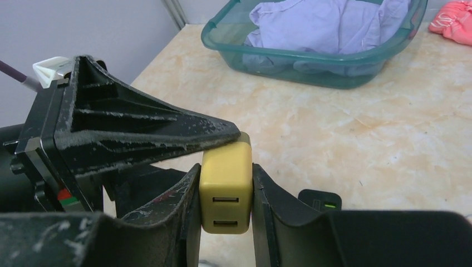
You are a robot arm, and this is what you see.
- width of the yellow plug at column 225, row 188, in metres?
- That'd be about 0.024 metres.
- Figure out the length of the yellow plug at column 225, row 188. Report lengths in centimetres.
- I'd say 4.4 centimetres.
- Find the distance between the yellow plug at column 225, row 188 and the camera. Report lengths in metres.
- I'd say 0.109 metres.
